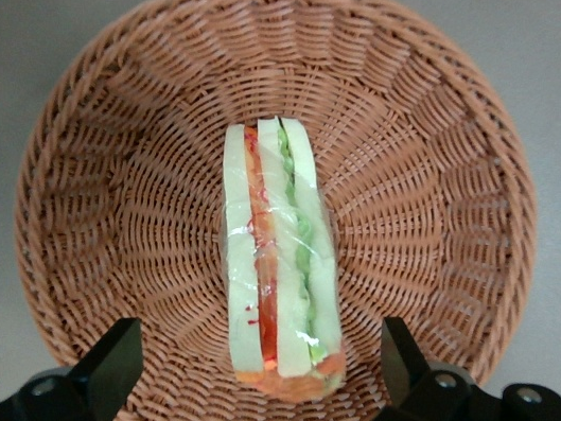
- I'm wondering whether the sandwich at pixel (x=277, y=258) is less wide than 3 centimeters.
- No
